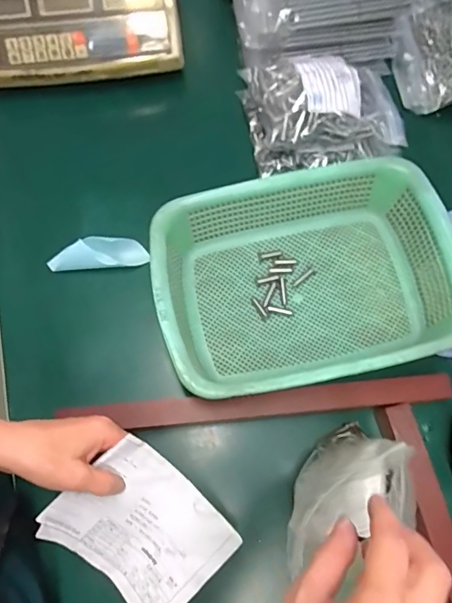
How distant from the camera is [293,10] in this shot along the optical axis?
53.6 cm

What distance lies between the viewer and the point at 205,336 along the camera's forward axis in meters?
0.505

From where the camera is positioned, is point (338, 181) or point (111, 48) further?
point (111, 48)

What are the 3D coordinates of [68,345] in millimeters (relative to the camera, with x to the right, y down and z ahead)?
(-185, 53, 520)

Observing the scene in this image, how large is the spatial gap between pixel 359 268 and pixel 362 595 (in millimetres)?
389

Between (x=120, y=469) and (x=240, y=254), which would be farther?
(x=240, y=254)

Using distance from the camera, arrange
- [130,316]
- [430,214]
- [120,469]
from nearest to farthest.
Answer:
[120,469]
[430,214]
[130,316]

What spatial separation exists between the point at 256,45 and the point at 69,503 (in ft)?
1.765

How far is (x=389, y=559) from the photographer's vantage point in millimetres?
198

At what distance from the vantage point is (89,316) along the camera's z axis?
526 mm

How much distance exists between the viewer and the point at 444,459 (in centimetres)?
47.9

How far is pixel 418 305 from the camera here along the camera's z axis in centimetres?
49.6

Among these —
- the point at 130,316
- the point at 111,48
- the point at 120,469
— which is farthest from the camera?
the point at 111,48

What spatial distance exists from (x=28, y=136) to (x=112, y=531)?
0.522 metres

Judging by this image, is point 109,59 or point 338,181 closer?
point 338,181

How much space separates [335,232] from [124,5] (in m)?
0.375

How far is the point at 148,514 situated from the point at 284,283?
0.288 meters

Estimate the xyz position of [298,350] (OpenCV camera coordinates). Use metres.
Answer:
(0.080, 0.056, 0.492)

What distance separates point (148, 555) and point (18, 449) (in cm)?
15.6

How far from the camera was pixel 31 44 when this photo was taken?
1.863 feet

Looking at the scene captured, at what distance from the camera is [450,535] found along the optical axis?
0.521 meters

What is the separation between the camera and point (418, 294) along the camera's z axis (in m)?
0.500

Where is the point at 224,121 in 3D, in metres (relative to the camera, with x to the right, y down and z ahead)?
(-0.002, -0.276, 0.721)
